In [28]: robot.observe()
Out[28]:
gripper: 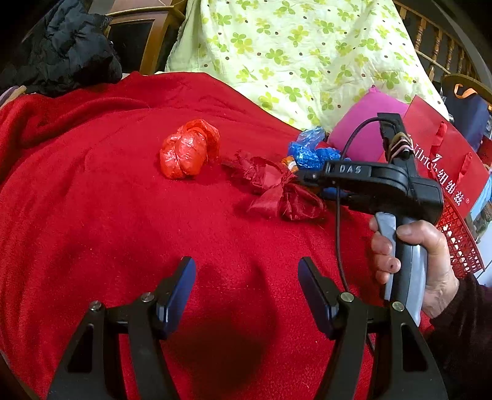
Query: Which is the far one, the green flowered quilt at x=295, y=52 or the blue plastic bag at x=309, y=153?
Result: The green flowered quilt.
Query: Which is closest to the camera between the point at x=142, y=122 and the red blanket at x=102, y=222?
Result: The red blanket at x=102, y=222.
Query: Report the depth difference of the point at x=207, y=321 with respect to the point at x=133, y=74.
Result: -355 millimeters.
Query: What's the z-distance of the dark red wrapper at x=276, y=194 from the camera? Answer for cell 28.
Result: 183 millimeters.
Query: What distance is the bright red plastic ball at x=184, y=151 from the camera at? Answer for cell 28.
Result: 183 millimeters.
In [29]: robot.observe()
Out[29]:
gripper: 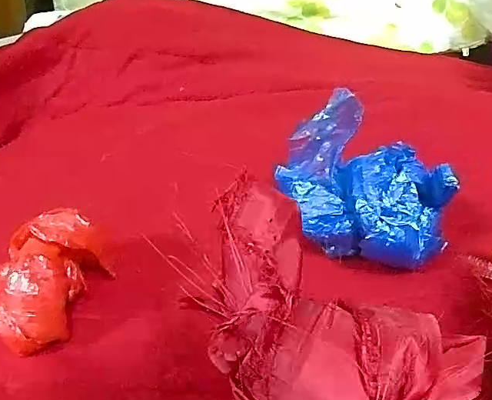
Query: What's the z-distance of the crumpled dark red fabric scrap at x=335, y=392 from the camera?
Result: 97 millimeters.
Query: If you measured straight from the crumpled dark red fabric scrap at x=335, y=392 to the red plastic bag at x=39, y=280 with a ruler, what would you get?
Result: 188 millimeters.
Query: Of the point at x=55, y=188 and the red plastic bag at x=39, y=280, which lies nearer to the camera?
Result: The red plastic bag at x=39, y=280.
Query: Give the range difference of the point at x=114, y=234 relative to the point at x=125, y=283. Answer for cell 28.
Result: 21 millimeters.
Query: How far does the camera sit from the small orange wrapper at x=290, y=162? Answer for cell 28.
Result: 246 millimeters.
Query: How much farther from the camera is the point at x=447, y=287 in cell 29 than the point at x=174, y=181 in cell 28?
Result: 60 millimeters.
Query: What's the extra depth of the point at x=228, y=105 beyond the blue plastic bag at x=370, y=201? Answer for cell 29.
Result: 252 millimeters.
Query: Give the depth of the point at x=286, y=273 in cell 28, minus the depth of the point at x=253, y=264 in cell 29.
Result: 30 millimeters.
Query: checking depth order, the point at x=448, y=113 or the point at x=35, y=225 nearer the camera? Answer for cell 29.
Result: The point at x=35, y=225.
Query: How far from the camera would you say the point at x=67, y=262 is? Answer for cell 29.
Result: 254 millimeters.
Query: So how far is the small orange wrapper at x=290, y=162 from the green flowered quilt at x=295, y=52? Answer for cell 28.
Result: 926 millimeters.
